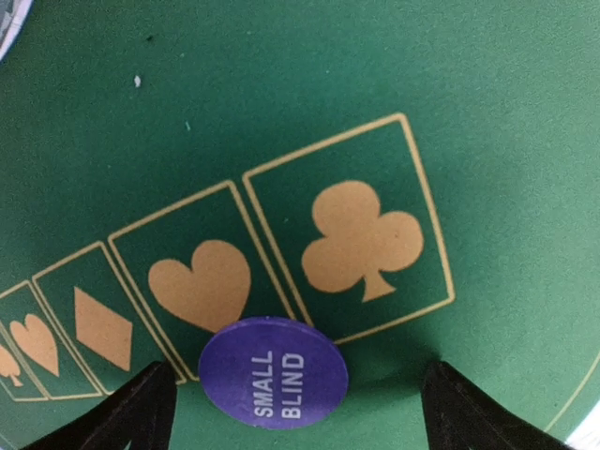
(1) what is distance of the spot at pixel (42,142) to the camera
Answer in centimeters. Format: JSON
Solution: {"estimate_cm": 7.6}
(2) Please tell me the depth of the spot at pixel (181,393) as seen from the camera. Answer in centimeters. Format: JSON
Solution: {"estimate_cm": 9.7}
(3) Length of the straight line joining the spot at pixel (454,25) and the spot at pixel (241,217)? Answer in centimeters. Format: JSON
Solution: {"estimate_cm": 7.5}
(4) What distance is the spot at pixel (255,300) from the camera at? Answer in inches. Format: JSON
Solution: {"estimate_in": 3.4}
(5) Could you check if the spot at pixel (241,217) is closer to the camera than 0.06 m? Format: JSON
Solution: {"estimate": false}
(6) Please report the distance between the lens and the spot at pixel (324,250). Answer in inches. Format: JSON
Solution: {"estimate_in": 3.2}
